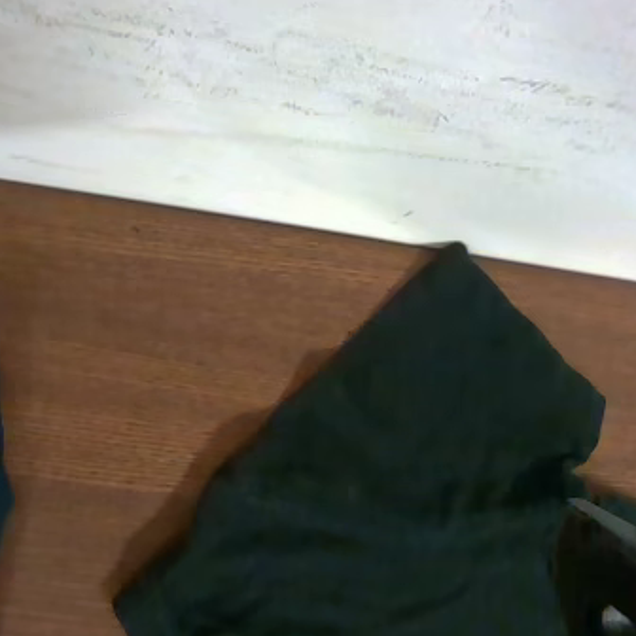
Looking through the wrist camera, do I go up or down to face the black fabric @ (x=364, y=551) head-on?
Down, in its own frame.

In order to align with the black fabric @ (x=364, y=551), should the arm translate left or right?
Easy: right.

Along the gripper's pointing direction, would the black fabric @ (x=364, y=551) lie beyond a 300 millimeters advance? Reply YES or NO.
NO

